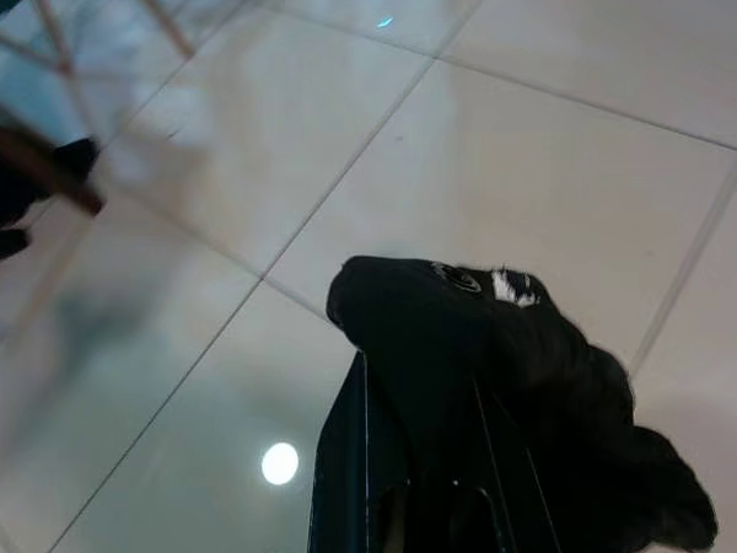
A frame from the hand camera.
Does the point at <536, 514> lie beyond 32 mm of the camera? Yes
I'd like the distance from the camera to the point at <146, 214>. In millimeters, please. 989 mm
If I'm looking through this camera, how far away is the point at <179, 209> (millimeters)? 970 mm
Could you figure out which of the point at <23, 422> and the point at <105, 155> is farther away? The point at <105, 155>
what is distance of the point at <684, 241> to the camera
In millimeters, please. 703 mm
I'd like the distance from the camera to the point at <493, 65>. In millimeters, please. 905 mm
